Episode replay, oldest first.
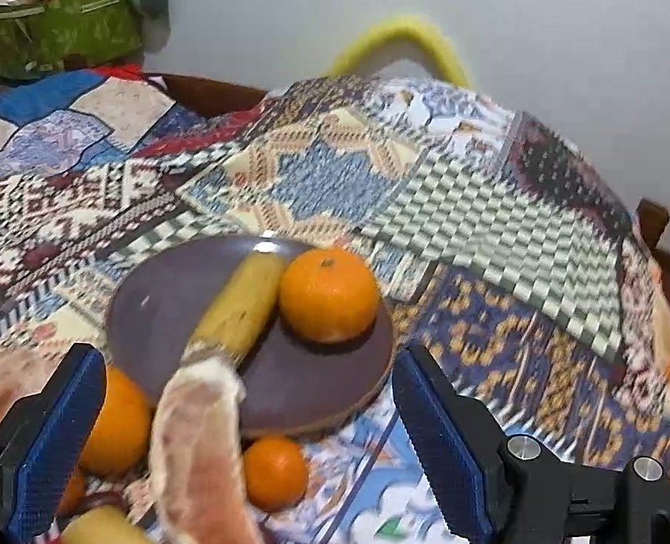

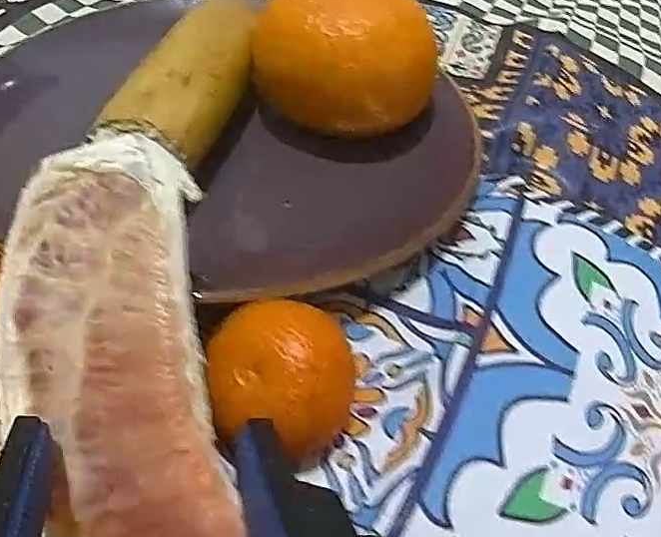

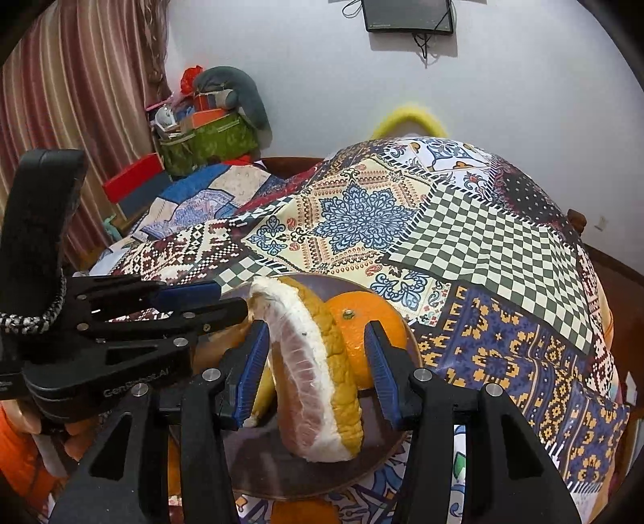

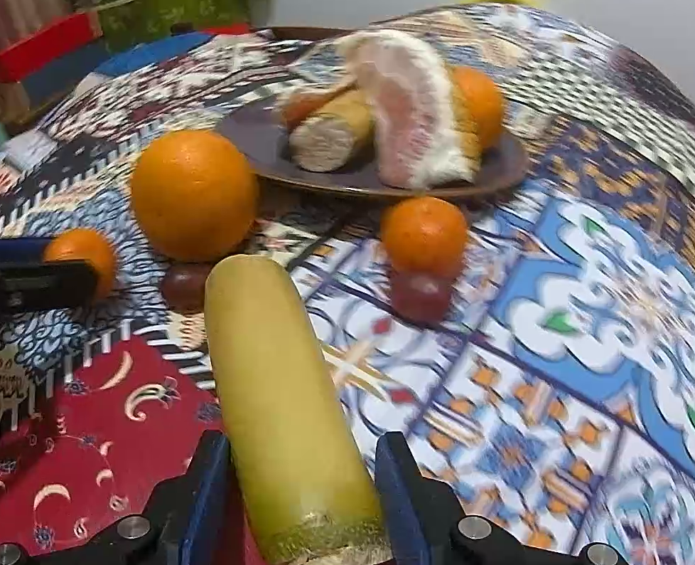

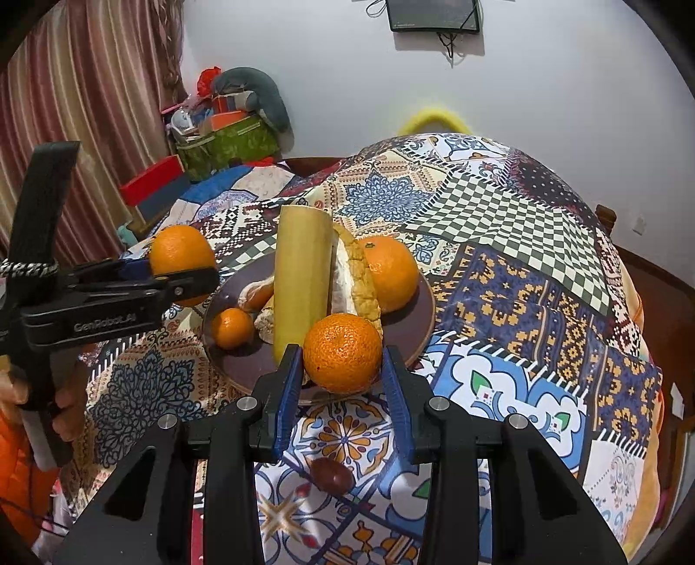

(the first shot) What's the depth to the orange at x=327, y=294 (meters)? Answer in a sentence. It's 0.293 m away.
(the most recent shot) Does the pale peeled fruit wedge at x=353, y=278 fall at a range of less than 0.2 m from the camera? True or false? true
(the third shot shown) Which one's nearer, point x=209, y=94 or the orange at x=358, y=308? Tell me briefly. The orange at x=358, y=308, by the look of it.
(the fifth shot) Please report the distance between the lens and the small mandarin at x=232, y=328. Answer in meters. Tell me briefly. About 0.183 m from the camera.
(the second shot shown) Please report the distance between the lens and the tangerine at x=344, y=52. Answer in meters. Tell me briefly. Estimated at 0.192 m.
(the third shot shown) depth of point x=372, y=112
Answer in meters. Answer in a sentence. I'd say 1.073 m.
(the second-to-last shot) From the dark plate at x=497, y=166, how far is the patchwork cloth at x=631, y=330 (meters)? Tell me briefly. Looks like 0.116 m.
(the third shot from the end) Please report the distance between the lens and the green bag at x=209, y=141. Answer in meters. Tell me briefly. Roughly 1.195 m.
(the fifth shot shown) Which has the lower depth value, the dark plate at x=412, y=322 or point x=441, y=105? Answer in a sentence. The closer one is the dark plate at x=412, y=322.
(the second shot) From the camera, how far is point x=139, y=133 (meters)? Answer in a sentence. I'd estimate 0.166 m.
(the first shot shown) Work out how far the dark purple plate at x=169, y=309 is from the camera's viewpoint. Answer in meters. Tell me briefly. About 0.310 m from the camera.
